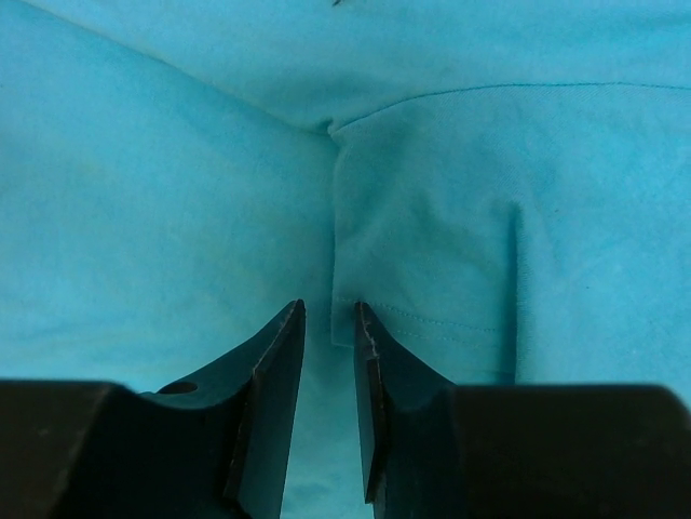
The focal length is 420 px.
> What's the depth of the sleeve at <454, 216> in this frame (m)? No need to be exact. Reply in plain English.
Roughly 0.12 m from the viewpoint.
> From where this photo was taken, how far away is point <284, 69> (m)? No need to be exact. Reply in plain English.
Depth: 0.12 m.
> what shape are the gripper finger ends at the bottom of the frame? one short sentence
They taper upward to narrow, pointed tips.
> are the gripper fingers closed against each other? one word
No
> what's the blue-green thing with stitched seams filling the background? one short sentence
It's a piece of fabric clothing, likely a t-shirt.
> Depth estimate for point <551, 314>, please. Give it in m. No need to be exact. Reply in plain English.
It's about 0.13 m away.
